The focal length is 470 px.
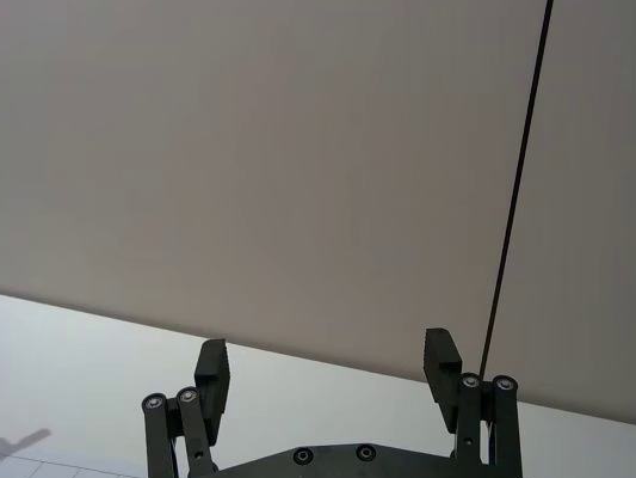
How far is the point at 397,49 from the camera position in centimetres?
40.5

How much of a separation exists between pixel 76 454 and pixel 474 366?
362 millimetres

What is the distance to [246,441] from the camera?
384 mm

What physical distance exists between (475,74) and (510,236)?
0.147 meters

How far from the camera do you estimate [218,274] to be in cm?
52.0

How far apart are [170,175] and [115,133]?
7.6 cm

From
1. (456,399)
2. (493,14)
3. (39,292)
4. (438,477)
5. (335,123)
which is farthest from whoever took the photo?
(39,292)

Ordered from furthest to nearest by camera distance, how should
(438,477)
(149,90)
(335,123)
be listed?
1. (149,90)
2. (335,123)
3. (438,477)

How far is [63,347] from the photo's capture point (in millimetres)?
474

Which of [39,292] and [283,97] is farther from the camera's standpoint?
[39,292]

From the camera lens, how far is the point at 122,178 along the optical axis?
0.516m

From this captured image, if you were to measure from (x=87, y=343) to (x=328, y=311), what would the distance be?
0.251 meters

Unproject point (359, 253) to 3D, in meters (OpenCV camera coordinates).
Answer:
(0.042, 0.015, 0.470)

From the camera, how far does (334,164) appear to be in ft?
1.476

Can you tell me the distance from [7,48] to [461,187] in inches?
19.64

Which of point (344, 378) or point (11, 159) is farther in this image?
point (11, 159)

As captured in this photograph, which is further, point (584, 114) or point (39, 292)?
point (39, 292)

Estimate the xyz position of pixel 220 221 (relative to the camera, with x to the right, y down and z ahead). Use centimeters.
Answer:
(-10.4, -1.9, 50.1)

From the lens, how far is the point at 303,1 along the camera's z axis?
1.356 feet

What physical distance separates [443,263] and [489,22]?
216 millimetres

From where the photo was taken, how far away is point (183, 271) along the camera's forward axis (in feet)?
1.743

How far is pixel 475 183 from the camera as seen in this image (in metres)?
0.422

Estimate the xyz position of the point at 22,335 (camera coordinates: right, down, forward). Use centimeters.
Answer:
(-30.9, 10.0, 48.8)
